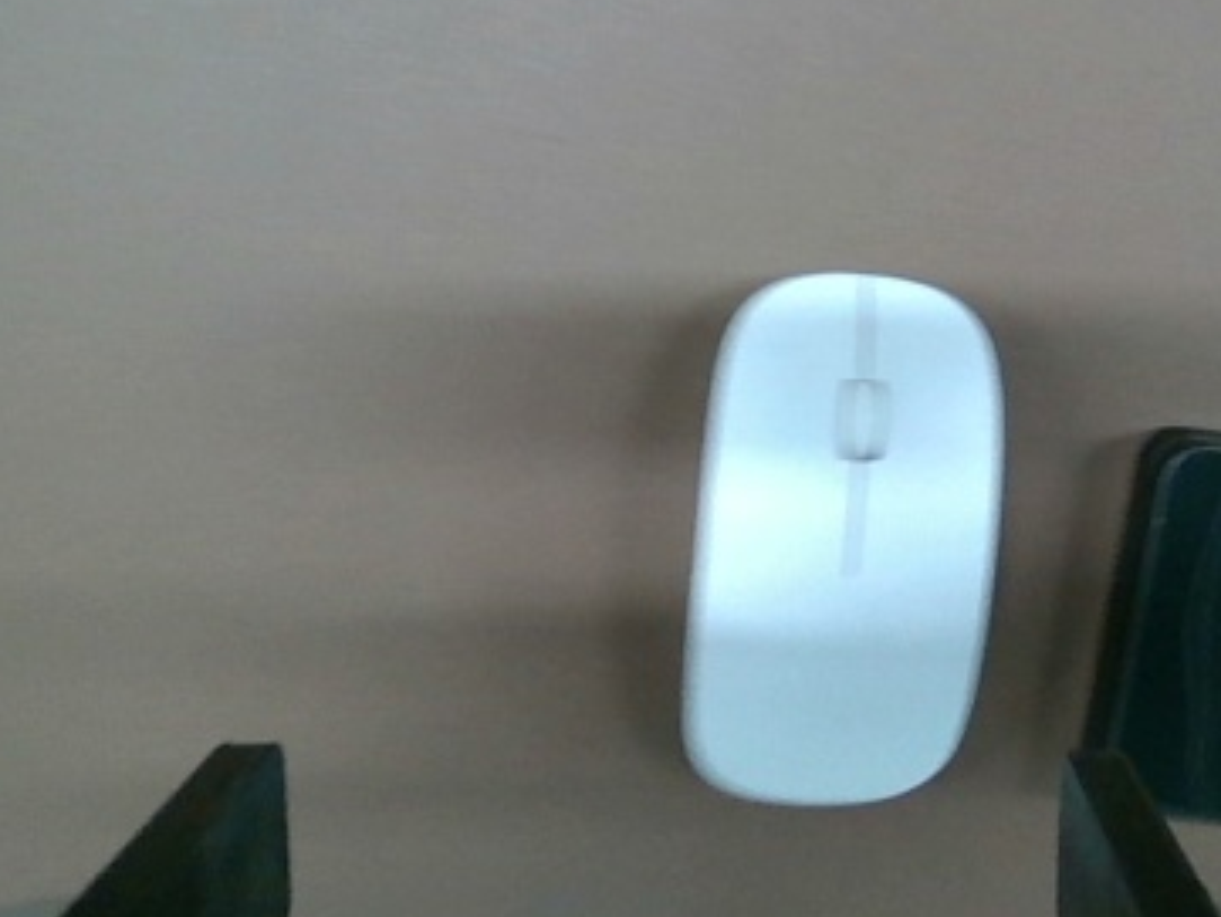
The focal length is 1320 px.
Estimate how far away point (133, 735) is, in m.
0.273
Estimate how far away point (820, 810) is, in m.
0.290
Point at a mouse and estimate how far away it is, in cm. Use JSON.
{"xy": [850, 509], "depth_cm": 26.2}
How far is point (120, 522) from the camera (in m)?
0.266
